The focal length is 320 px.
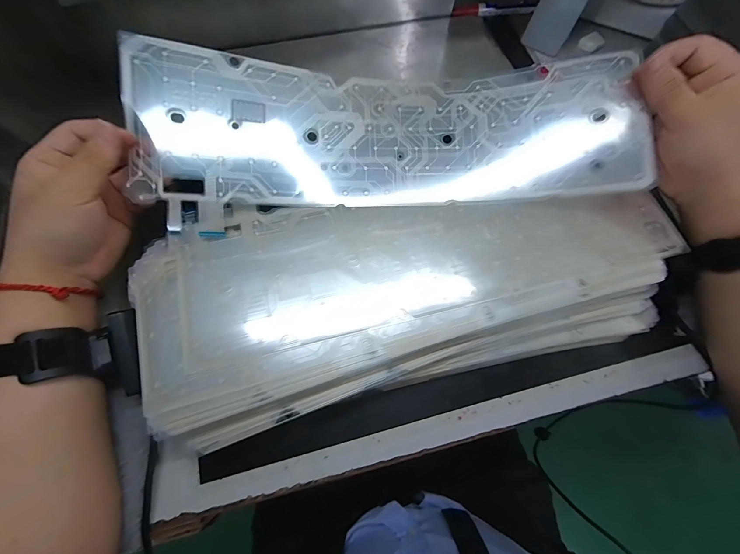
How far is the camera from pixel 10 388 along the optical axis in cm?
21.0

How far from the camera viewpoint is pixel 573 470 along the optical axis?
1.235 meters

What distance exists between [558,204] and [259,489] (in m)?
0.355

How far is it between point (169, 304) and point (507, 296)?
0.903 ft

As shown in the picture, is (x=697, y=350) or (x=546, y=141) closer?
(x=546, y=141)

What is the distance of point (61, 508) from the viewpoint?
0.219 meters

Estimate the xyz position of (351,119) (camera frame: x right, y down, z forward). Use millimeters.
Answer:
(-17, -146, 296)

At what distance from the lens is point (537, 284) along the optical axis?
0.885ft

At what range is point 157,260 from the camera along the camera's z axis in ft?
0.881

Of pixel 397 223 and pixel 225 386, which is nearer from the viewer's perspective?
pixel 225 386

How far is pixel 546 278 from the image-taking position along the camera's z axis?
0.890 feet

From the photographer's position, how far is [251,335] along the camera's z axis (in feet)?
0.816

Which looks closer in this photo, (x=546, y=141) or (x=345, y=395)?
(x=345, y=395)

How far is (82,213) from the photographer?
9.15 inches

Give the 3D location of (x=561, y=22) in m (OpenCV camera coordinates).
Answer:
(0.247, -0.328, 0.413)

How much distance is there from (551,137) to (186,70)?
12.25 inches

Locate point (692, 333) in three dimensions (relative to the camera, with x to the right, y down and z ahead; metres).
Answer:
(0.317, 0.055, 0.316)

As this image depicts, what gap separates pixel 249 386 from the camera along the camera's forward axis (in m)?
0.240

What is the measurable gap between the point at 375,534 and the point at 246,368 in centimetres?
28.6

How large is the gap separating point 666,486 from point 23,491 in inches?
62.59

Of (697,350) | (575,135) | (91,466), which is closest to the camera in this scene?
(91,466)

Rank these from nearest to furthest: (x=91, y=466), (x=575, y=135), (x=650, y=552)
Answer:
(x=91, y=466) < (x=575, y=135) < (x=650, y=552)

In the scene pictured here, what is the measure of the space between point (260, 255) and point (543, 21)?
0.473 m
